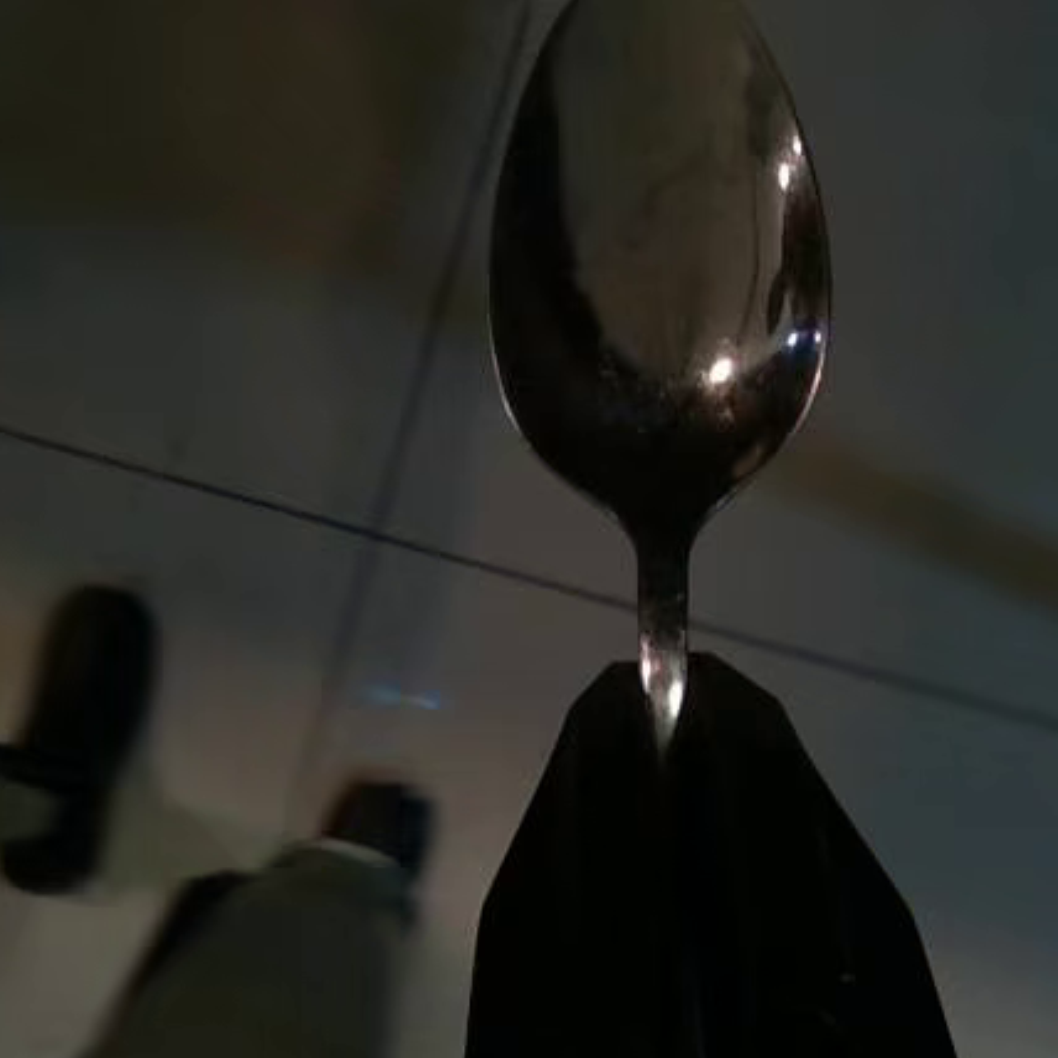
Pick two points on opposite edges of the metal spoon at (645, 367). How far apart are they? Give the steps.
Real size ≈ 3.7 cm
Edges: (495, 367), (821, 367)
Apparent size = 821 − 495 = 326 px
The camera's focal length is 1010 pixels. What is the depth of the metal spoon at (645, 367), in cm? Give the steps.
Distance = focal length × real size / apparent size = 1010 × 3.7 / 326 = 11.5 cm
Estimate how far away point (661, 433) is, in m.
0.109
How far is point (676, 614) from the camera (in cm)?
10.9
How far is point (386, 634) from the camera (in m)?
0.641
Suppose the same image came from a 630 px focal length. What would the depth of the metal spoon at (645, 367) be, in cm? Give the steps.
Distance = focal length × real size / apparent size = 630 × 3.7 / 326 = 7.2 cm
